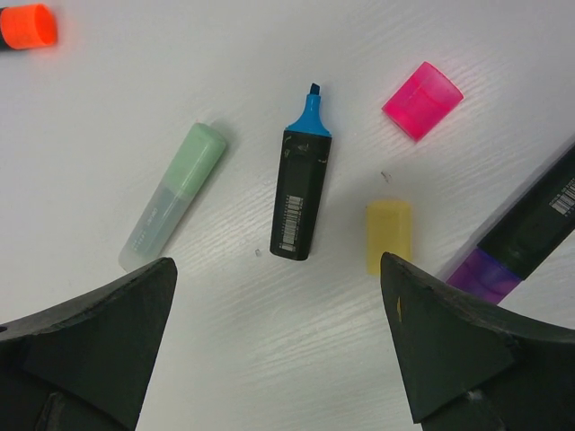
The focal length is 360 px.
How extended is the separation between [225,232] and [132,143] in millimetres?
91

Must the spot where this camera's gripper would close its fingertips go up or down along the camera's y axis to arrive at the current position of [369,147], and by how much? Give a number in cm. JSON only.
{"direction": "up", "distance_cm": 5.9}

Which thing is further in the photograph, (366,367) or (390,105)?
(366,367)

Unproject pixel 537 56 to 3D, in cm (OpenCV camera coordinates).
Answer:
(12.0, -7.8, 16.9)

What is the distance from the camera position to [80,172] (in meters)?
0.260

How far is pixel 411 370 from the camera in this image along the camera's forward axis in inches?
4.38

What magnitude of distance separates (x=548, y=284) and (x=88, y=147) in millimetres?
301

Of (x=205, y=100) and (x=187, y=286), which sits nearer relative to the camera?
(x=205, y=100)

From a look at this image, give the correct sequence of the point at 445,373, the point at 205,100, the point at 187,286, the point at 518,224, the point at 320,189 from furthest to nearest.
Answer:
the point at 187,286 → the point at 205,100 → the point at 320,189 → the point at 518,224 → the point at 445,373

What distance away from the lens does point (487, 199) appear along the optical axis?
0.604 feet

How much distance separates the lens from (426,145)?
190 mm

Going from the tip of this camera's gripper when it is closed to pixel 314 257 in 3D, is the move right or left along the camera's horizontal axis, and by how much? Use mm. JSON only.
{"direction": "right", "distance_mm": 20}

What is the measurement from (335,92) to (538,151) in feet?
0.353

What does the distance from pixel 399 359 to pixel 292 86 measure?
0.155m

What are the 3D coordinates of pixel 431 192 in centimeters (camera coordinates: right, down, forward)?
(7.7, -1.4, 19.2)

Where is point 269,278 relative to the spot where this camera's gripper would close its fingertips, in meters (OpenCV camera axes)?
(-0.007, 0.020, 0.078)

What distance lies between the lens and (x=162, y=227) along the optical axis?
231 mm

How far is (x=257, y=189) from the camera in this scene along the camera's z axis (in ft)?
0.727

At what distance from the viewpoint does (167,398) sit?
0.870ft

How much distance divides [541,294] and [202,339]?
0.684ft

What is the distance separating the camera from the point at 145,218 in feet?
0.760

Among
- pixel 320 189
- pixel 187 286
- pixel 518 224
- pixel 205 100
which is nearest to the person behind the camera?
pixel 518 224

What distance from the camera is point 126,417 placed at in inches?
4.08

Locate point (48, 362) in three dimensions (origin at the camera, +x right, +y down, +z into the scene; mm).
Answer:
(-49, 29, 71)

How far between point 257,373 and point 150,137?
17.5cm

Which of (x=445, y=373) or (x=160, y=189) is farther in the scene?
(x=160, y=189)

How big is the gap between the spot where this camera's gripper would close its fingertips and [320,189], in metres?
0.067
